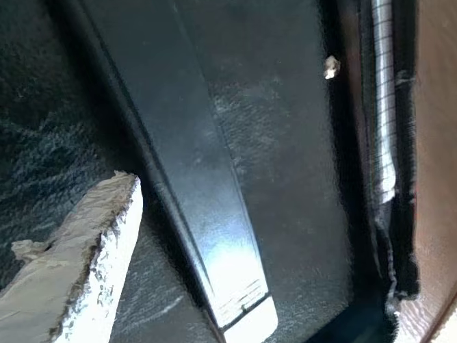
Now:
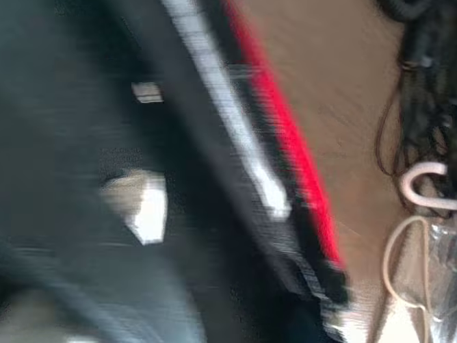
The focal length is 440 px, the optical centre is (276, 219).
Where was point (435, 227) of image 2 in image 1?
out of view
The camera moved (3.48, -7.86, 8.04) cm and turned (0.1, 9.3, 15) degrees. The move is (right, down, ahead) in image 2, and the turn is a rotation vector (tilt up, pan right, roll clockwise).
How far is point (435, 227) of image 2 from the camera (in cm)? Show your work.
Same point in image 1: out of view, so can't triangulate
Depth ≈ 62.5 cm
